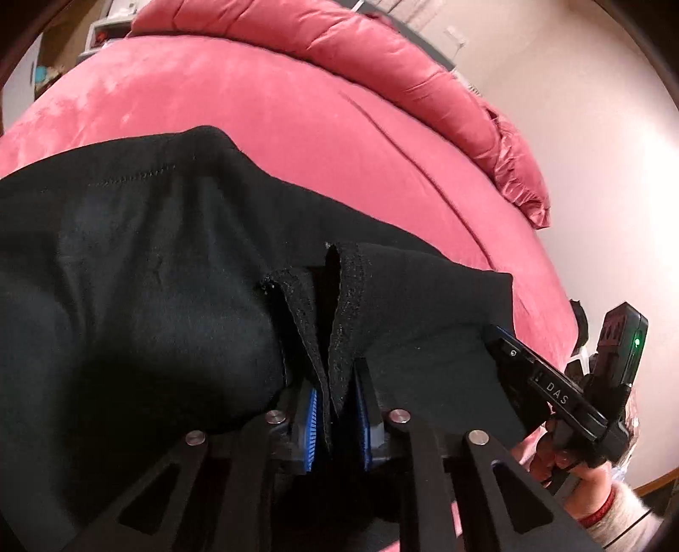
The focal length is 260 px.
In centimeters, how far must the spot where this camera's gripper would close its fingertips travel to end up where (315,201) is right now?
9.1

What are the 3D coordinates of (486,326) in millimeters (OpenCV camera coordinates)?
(136, 28, 205)

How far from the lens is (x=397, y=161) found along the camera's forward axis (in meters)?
0.298

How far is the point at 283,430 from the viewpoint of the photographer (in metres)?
0.070

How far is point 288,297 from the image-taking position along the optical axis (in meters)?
0.104

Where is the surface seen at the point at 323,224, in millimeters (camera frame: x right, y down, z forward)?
(-6, -40, 144)

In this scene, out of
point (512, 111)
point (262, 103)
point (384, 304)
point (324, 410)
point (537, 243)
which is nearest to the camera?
point (324, 410)

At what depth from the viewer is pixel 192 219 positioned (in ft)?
0.348

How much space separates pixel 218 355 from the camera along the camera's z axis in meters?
0.093

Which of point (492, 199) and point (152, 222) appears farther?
point (492, 199)

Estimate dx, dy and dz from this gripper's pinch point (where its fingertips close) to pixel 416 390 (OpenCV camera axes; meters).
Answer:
(0.049, 0.022, 0.013)

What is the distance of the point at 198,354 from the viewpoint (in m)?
0.089

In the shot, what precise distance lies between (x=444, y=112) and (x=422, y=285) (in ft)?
2.262

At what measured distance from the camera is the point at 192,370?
0.086 meters

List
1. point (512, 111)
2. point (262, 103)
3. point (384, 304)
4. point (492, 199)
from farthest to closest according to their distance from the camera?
point (512, 111) > point (492, 199) > point (262, 103) > point (384, 304)

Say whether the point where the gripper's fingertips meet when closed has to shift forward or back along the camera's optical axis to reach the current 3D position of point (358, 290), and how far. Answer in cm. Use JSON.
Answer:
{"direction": "back", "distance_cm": 1.9}

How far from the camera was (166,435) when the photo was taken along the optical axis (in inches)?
2.87

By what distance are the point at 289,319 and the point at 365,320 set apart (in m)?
0.034

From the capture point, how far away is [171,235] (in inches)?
3.93

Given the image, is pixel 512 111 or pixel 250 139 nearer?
pixel 250 139

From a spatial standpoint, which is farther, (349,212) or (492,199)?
(492,199)

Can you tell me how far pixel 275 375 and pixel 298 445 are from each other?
4.3cm

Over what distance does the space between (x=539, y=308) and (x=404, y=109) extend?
0.593m

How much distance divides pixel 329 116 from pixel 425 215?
0.173 m

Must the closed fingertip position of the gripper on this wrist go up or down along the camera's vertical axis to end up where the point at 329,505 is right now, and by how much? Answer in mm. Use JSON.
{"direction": "down", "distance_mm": 49}

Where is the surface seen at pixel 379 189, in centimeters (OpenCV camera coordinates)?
(4.4, -10.3, 23.5)

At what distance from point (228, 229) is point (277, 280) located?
0.117 ft
